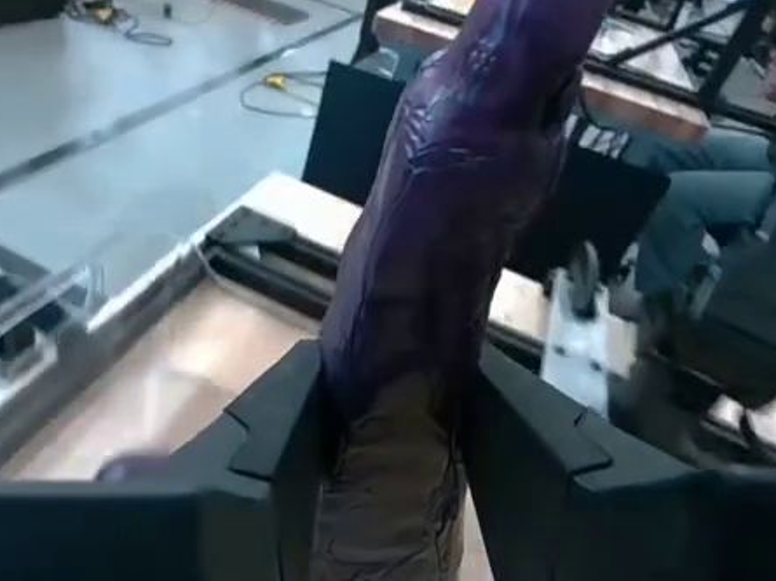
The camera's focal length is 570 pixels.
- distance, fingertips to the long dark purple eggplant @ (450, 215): 0.042 m
